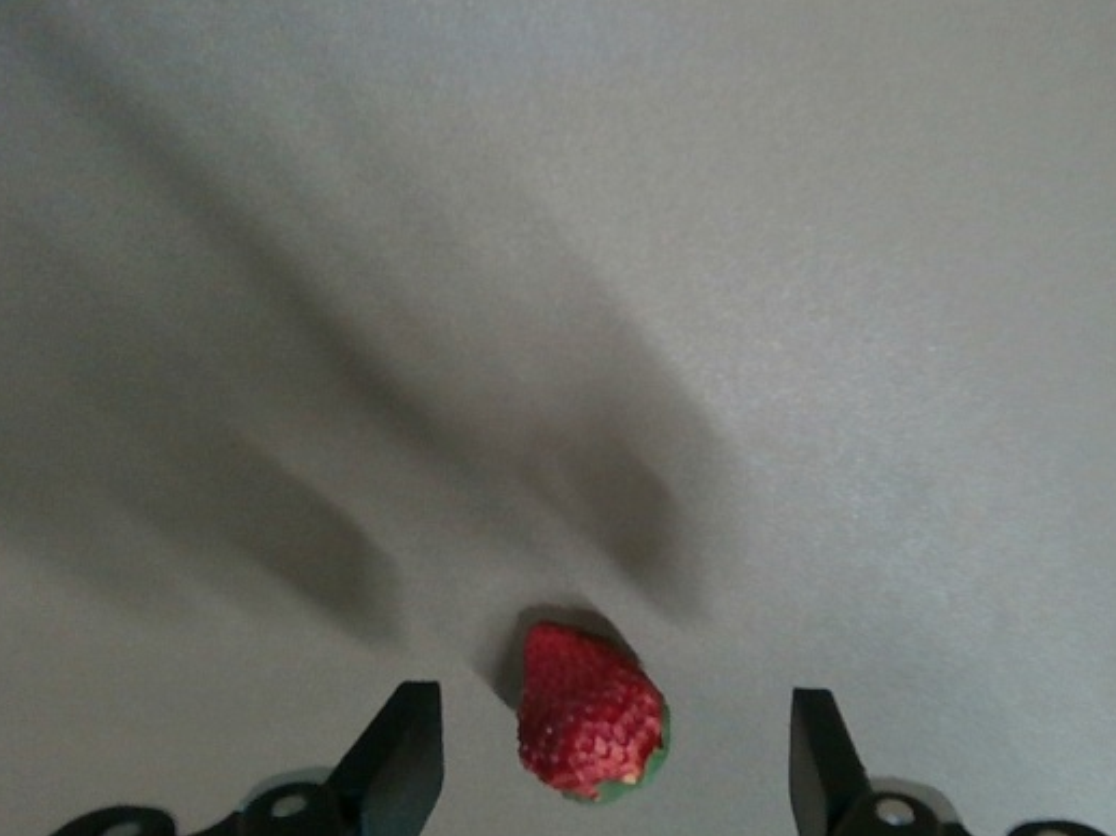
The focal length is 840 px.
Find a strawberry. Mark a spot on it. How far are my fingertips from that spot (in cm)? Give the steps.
Where the fingertips would meet: pixel (615, 753), depth ~ 16.4 cm
Strawberry: pixel (591, 714), depth ~ 15.9 cm
Forward = object depth - fingertip depth = 15.9 - 16.4 = -0.5 cm
Right of the fingertips ~ -0.4 cm
Down from the fingertips ~ -1.0 cm
Total distance = sqrt(forward**2 + right**2 + down**2) = sqrt((-0.5)**2 + (-0.4)**2 + (-1.0)**2) = 1.2 cm
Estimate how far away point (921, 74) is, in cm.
15.8
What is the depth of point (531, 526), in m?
0.175
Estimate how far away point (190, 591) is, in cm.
16.8
